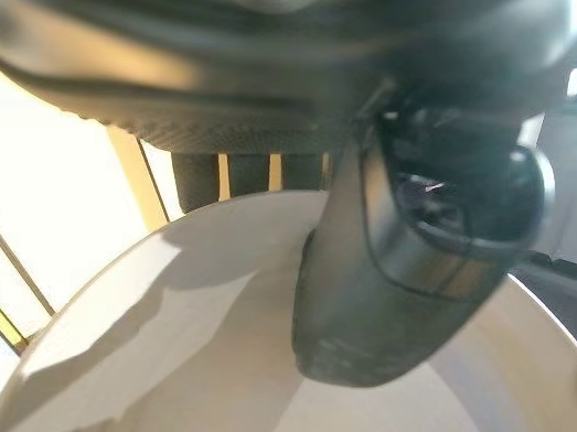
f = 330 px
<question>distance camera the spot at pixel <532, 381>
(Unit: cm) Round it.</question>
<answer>11 cm.</answer>
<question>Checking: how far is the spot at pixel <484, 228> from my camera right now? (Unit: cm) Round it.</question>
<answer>6 cm.</answer>
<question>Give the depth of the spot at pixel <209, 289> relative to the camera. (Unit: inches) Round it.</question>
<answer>4 in.</answer>
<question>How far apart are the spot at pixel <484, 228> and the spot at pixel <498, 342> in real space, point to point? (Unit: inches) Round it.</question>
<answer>3 in.</answer>
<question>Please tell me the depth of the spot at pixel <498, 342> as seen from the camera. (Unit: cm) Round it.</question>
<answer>12 cm.</answer>
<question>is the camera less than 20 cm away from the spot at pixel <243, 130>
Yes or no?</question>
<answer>Yes.</answer>
